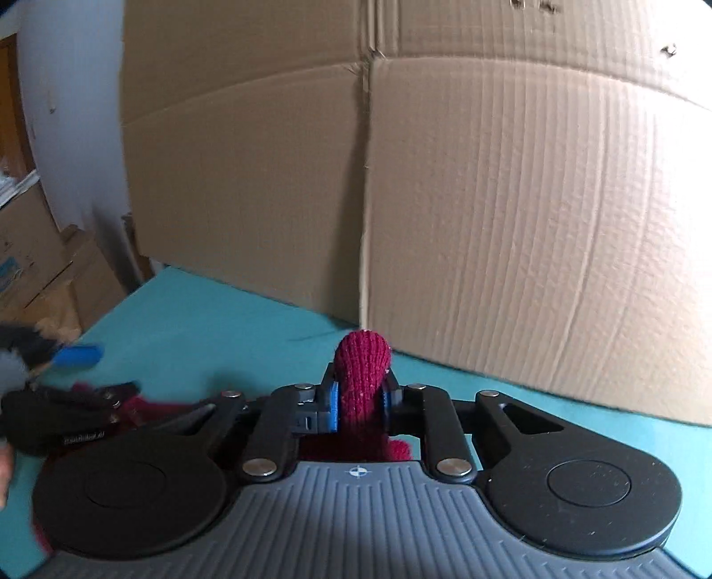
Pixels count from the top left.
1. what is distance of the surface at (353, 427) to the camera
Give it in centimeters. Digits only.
10.8
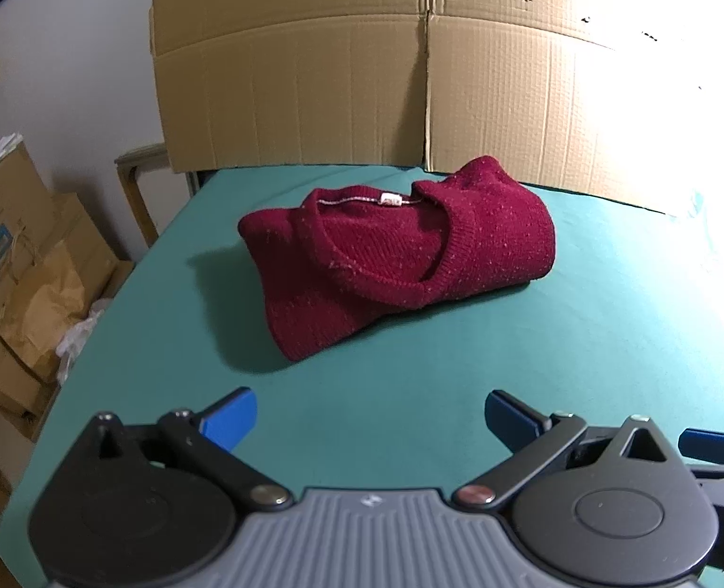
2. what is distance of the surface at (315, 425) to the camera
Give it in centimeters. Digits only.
25.2
